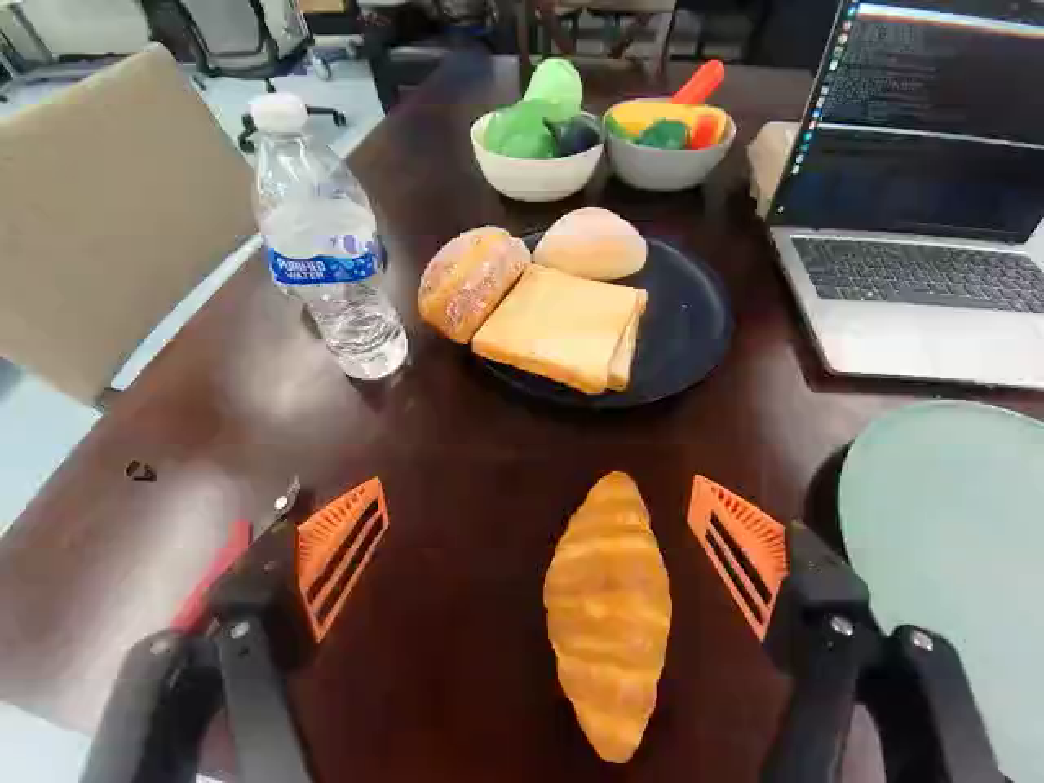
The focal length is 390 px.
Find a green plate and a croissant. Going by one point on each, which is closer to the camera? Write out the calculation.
Green plate: at (940, 493), depth ≈ 25.6 cm
Croissant: at (607, 591), depth ≈ 19.2 cm
Compare the depths: 19.2 < 25.6
Answer: croissant
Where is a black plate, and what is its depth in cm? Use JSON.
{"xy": [687, 322], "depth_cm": 36.1}
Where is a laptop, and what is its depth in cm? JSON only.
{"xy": [907, 207], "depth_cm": 40.9}
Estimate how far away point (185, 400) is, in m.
0.31
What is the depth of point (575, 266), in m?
0.36
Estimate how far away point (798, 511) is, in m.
0.26
